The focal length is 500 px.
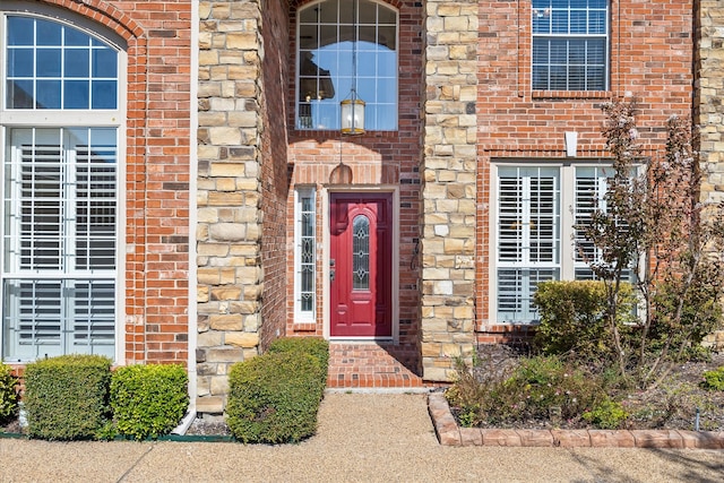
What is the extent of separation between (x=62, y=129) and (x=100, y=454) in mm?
3084

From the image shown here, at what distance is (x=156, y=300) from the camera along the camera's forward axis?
4.79m

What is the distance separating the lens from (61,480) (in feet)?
11.6

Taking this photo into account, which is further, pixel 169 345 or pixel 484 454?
pixel 169 345

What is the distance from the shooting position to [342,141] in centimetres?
693

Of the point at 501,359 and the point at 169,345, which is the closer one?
the point at 169,345

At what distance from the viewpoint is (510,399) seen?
14.2 feet

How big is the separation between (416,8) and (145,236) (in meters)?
4.72

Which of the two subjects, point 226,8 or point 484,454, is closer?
point 484,454

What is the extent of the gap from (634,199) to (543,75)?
2825 millimetres

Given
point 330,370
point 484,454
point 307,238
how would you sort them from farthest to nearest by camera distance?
1. point 307,238
2. point 330,370
3. point 484,454

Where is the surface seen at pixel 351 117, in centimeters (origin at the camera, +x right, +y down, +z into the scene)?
(-15, -169, 677)

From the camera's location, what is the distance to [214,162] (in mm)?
4715

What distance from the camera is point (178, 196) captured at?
4.76m

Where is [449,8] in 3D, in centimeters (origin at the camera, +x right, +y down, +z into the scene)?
(92, -245, 525)

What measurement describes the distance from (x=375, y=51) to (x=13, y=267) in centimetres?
512

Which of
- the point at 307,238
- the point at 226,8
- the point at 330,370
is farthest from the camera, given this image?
the point at 307,238

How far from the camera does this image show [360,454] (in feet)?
12.9

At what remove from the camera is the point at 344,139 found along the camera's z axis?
6.92m

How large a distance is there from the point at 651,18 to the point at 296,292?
5997mm

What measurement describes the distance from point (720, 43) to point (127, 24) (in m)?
7.11

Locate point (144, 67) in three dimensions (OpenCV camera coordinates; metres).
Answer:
(-2.08, -1.67, 4.77)

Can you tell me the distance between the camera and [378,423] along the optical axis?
4535 millimetres
